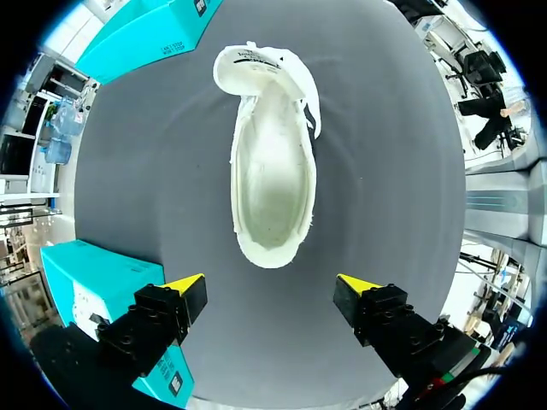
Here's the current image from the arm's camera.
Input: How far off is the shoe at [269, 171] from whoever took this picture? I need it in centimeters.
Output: 23.1cm
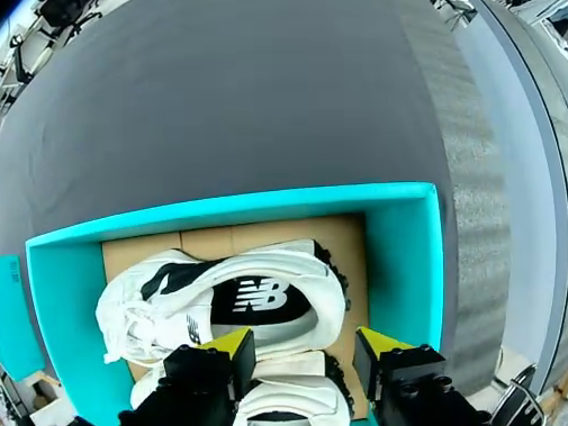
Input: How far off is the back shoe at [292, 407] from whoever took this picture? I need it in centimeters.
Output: 15.6cm
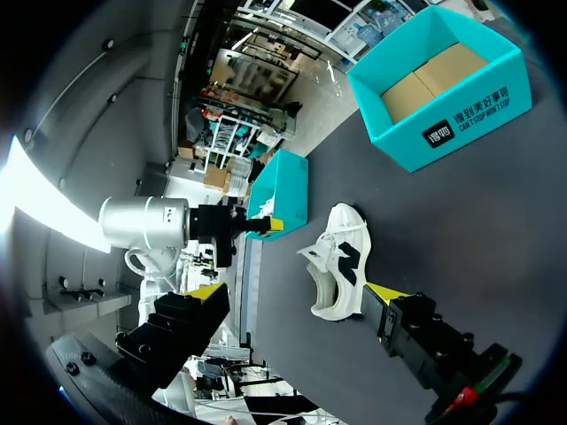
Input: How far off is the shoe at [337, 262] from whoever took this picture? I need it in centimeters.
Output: 37.8cm
